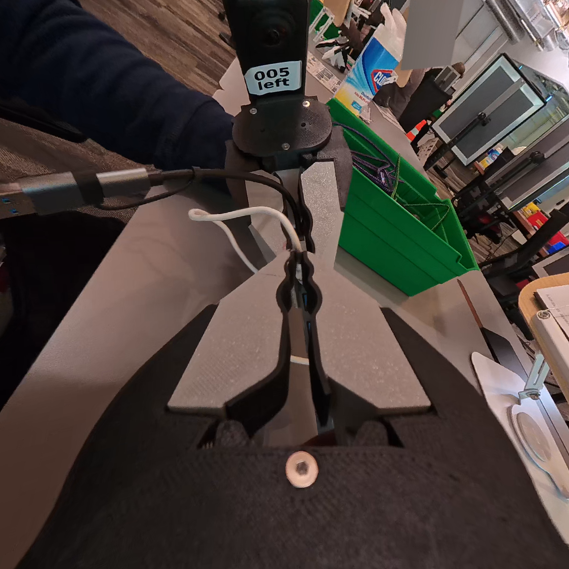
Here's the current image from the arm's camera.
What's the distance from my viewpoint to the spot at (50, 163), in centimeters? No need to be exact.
Looks like 111 centimeters.

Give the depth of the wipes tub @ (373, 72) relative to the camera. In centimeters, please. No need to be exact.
Roughly 60 centimeters from the viewpoint.

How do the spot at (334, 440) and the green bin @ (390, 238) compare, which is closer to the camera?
That's the spot at (334, 440).

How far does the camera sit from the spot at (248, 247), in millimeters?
I'd estimate 296 millimeters.

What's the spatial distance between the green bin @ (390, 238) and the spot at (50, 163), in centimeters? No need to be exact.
I'd say 135 centimeters.

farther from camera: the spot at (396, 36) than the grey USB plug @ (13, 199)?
yes

